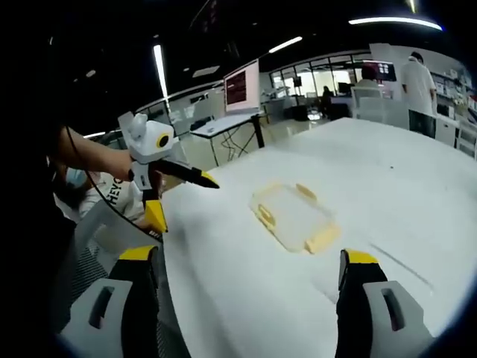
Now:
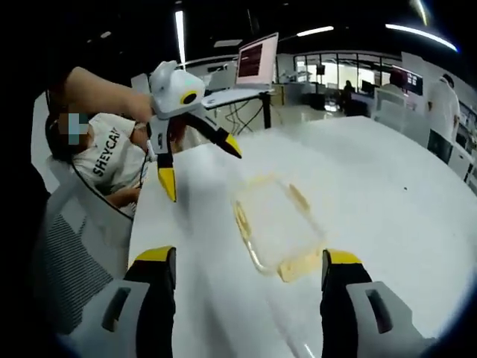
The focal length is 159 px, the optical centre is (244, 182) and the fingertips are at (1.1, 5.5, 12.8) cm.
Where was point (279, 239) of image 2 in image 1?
[298, 225]
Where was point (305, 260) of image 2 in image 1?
[325, 233]
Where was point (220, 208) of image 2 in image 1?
[242, 215]
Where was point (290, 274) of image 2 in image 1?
[315, 246]
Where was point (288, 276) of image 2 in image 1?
[314, 247]
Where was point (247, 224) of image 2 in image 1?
[272, 218]
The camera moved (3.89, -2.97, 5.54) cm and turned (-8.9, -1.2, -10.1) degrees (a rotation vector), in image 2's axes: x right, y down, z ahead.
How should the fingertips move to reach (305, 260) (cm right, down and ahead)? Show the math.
In image 1: (325, 233)
Lens distortion: noticeable, but triangulation still works here
Without the rotation = (325, 233) rotated by (8.9, 1.2, 10.1) degrees = (318, 220)
Shift in y = 220 - 260 = -40 px
Pixels from centre = 220 - 182 = 38 px
Depth = (focal length * move down - pixels from centre * move ahead) / shift = (159 * (-2.97) - 38 * 5.54) / (-40) = (-472.23 - 210.52) / (-40) = -682.75 / (-40) = 17.1 cm
Right of the camera ~ 7.7 cm
Down from the camera ~ 9.8 cm
From the fingertips = (right, down, depth) - fingertips = (7.7, 9.8, 17.1) - (1.1, 5.5, 12.8) = (6.6, 4.3, 4.3) cm
Between the fingers? no
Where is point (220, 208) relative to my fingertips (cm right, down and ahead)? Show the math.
In image 1: (242, 215)
Lens distortion: small
Without the rotation = (242, 215) rotated by (8.9, 1.2, 10.1) degrees = (242, 189)
Shift in x = 242 - 220 = 22 px
Pixels from centre = 242 - 244 = -2 px
Depth = (focal length * move right - pixels from centre * move ahead) / shift = (159 * 3.89 - (-2) * 5.54) / 22 = (618.51 - (-11.08)) / 22 = 629.59 / 22 = 28.6 cm
Right of the camera = (x - centre x) * depth / focal length = (220 - 244) * 28.6 / 159 = -4.3 cm
Down from the camera = (y - centre y) * depth / focal length = (208 - 182) * 28.6 / 159 = 4.7 cm
From the fingertips = (right, down, depth) - fingertips = (-4.3, 4.7, 28.6) - (1.1, 5.5, 12.8) = (-5.4, -0.8, 15.8) cm
Between the fingers? no
